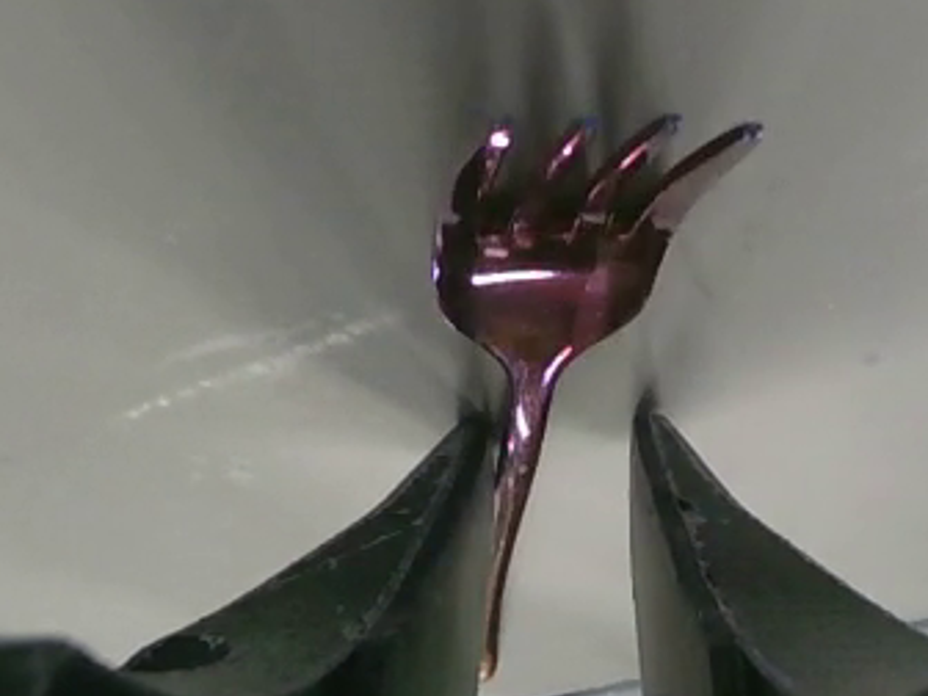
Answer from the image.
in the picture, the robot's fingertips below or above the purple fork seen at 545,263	below
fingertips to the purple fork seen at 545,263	0.045 metres
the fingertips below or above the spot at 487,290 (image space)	below
